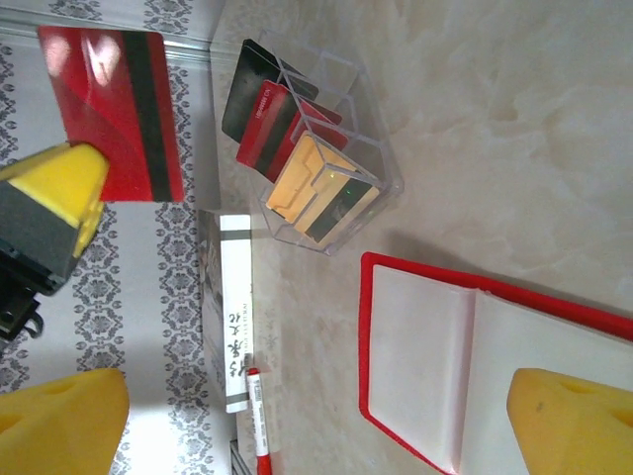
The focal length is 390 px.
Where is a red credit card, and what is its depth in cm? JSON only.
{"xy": [109, 73], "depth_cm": 18.1}
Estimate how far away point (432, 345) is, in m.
0.195
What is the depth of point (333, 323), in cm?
31.4
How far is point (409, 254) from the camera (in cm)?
22.2
